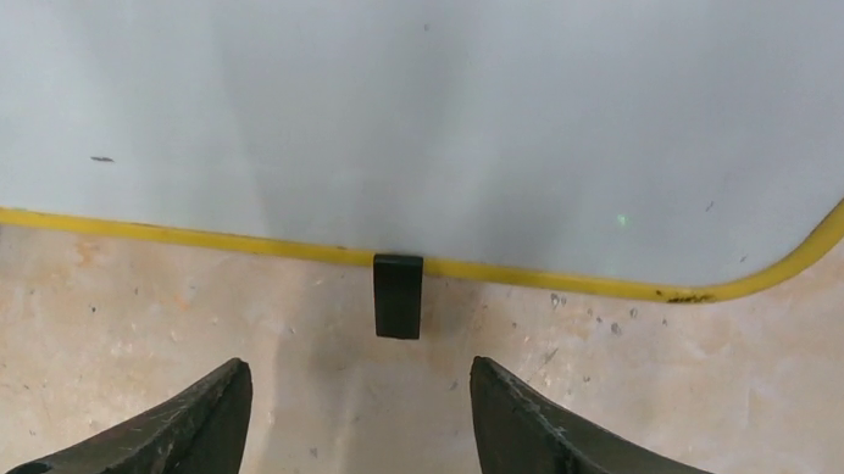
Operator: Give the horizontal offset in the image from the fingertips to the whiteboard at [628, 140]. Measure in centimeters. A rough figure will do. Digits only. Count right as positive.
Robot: 5
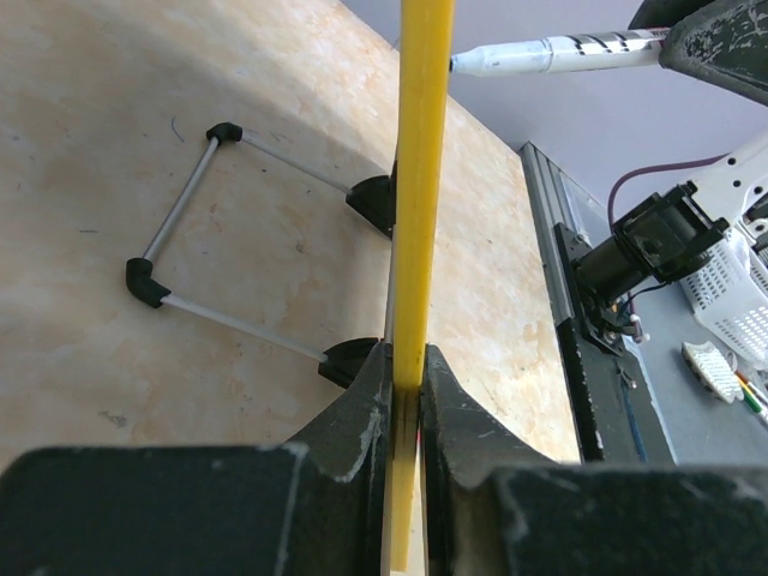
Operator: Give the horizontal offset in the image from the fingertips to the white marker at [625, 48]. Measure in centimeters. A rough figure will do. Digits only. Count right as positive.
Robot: 6
